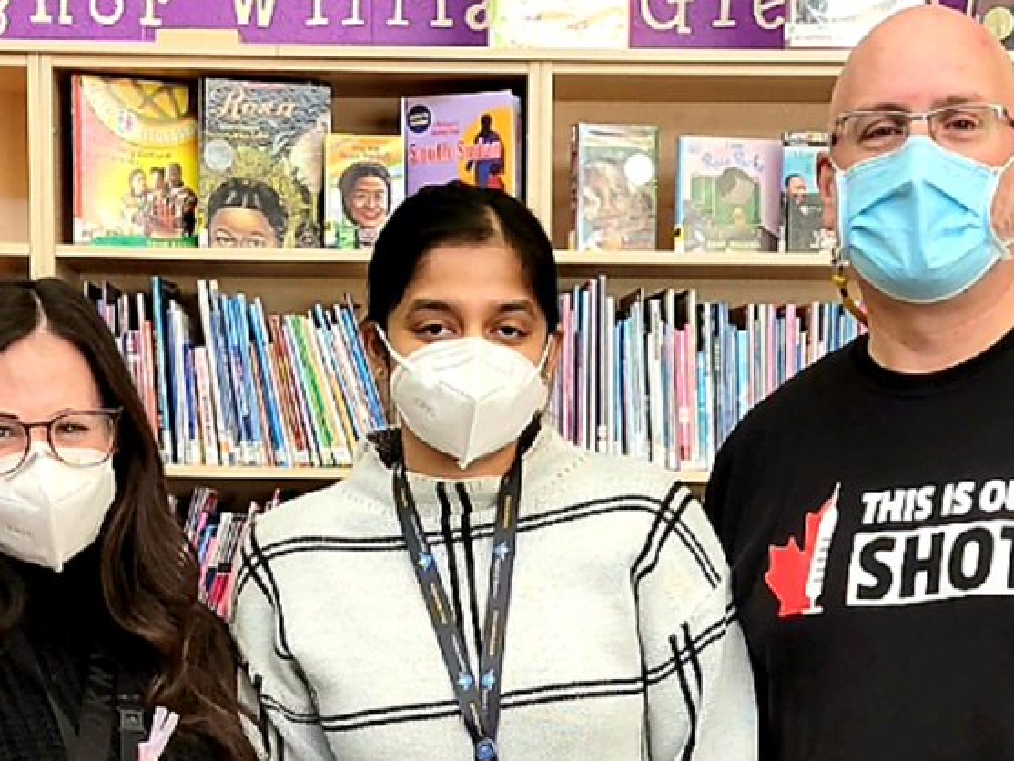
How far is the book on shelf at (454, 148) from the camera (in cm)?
337.9
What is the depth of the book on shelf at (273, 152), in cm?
340.2
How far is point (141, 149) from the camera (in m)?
3.383
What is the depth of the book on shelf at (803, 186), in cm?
341.6
